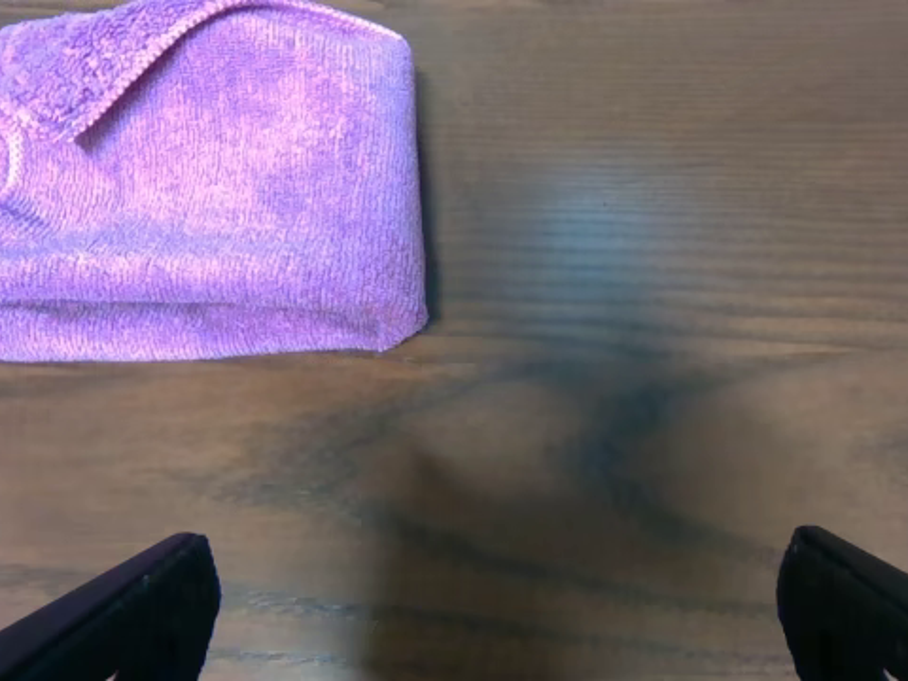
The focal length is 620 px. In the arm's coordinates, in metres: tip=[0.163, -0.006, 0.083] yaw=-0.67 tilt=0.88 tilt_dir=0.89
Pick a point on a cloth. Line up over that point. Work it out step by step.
Cloth: at (190, 229)
Spot straight below the gripper: (481, 586)
Offset right in the picture ≈ -0.096 m
Offset up in the picture ≈ 0.107 m
Picture right, in the arm's axes = (cos(yaw), sin(yaw)) = (cos(-0.67), sin(-0.67)) = (0.784, -0.621)
Picture up, in the arm's axes = (-sin(yaw), cos(yaw)) = (0.621, 0.784)
Move = offset right × picture right + offset up × picture up = -0.096 × (0.784, -0.621) + 0.107 × (0.621, 0.784) = (-0.009, 0.144) m
Target = tip + move = (0.163, -0.006) + (-0.009, 0.144) = (0.154, 0.138) m
Length of the move = √((-0.009)² + 0.144²) = 0.144 m
Already lined up (within 0.02 m)? 0.144 ≥ 0.02, so no
